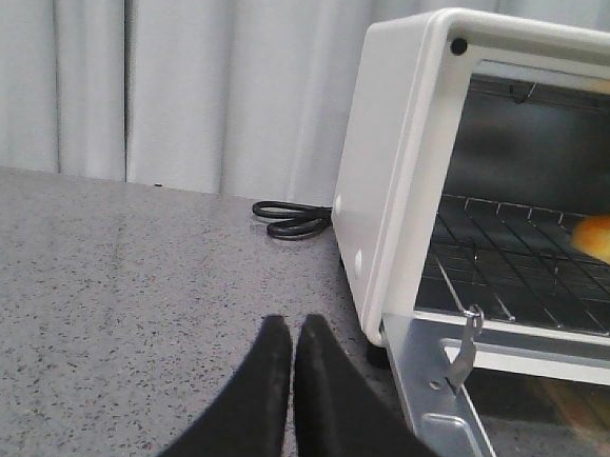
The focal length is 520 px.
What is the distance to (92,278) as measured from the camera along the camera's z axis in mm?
373

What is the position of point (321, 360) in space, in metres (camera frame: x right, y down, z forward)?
(0.003, 0.023, 0.090)

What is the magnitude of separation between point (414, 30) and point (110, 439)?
24.3 cm

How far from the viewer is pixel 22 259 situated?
0.385m

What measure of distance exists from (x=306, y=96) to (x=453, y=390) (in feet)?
1.302

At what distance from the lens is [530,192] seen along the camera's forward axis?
1.641ft

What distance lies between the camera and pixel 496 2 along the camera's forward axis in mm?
594

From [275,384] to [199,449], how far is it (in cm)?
1.9

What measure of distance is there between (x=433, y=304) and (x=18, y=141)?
493mm

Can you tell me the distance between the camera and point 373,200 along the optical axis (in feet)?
1.015

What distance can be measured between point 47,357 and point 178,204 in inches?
11.15

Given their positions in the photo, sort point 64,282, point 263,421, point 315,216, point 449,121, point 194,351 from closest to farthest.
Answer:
point 263,421 → point 449,121 → point 194,351 → point 64,282 → point 315,216

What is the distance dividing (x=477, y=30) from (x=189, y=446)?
8.91 inches

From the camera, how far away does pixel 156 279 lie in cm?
38.6

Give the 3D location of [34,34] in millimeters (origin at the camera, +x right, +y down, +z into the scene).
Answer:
(-281, -202, 532)

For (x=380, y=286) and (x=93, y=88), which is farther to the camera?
(x=93, y=88)

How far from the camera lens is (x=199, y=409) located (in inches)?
10.43

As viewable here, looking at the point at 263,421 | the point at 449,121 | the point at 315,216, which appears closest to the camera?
the point at 263,421

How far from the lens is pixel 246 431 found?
70mm

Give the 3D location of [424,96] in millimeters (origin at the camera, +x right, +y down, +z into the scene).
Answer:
(56, -62, 244)

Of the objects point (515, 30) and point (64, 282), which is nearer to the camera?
point (515, 30)

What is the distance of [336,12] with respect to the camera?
53.7 centimetres

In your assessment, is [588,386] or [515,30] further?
[588,386]
